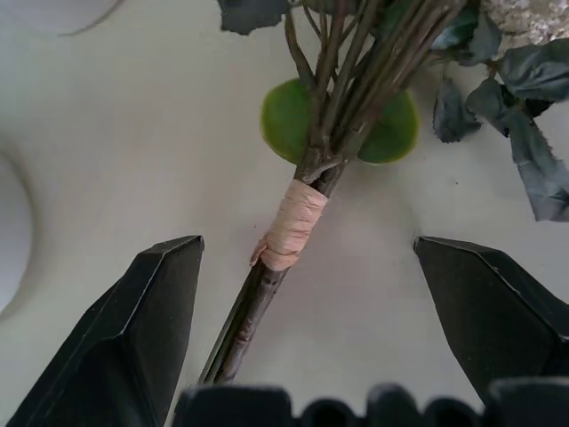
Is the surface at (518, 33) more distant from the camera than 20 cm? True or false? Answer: False.
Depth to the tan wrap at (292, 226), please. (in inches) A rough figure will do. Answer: Roughly 4 in.
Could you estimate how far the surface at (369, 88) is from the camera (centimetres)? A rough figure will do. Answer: Roughly 9 cm.
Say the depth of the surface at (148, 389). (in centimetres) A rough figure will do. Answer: Roughly 6 cm.
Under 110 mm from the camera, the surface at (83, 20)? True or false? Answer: False.
